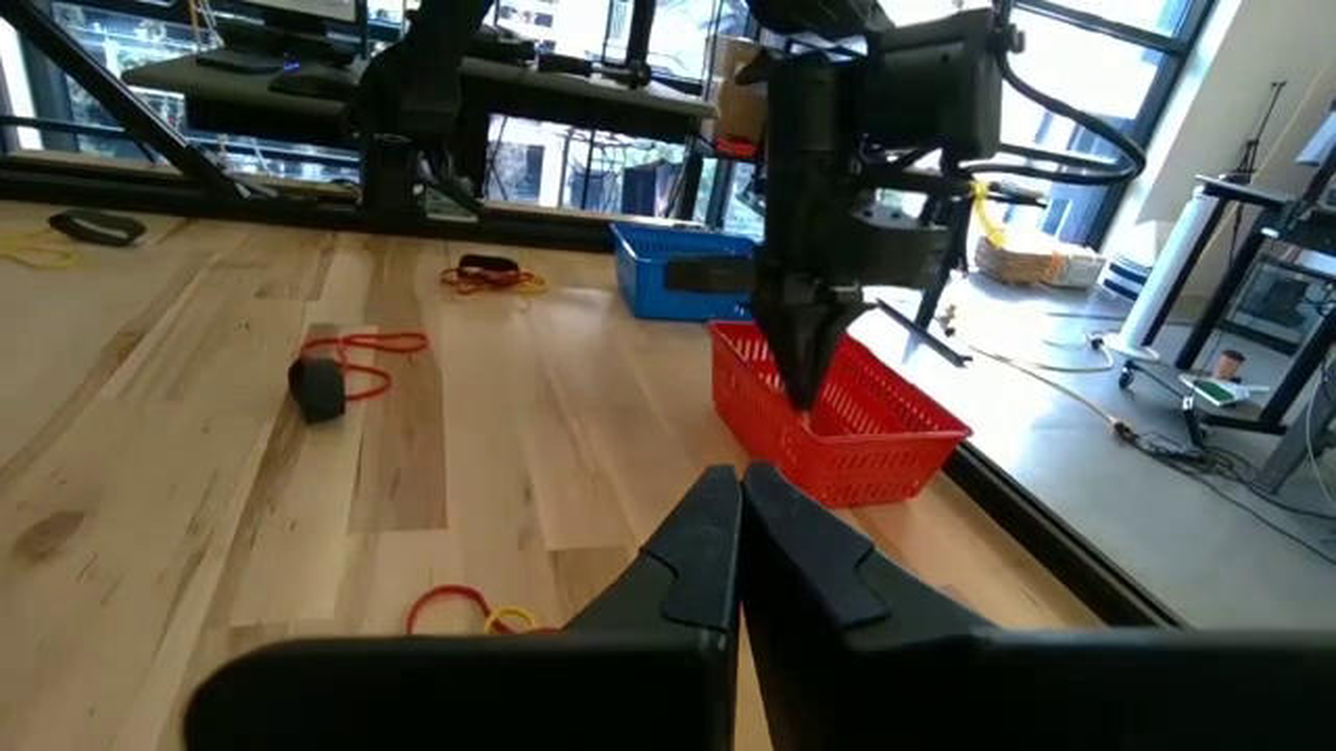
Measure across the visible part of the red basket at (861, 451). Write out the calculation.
Physical span ~ 17.0 cm
Edge pixels: (708, 324), (921, 489)
Span in the image = sqrt((921 - 708)**2 + (489 - 324)**2) = 269 px
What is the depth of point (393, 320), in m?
0.507
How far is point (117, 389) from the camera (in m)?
0.364
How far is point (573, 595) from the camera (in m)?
0.296
